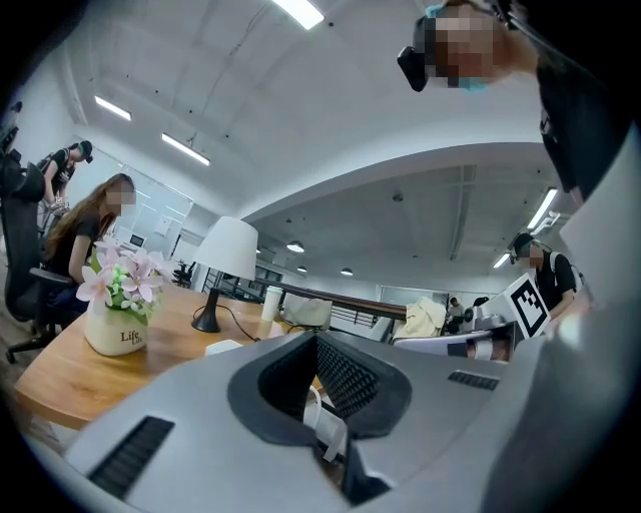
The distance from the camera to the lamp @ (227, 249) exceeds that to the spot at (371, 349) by thirty-two centimetres.
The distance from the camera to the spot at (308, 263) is six hundred two centimetres.
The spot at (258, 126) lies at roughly two hundred twenty-nine centimetres from the camera.
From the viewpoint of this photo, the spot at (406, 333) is sixty-one centimetres away.
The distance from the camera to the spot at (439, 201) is two hundred forty-seven centimetres.
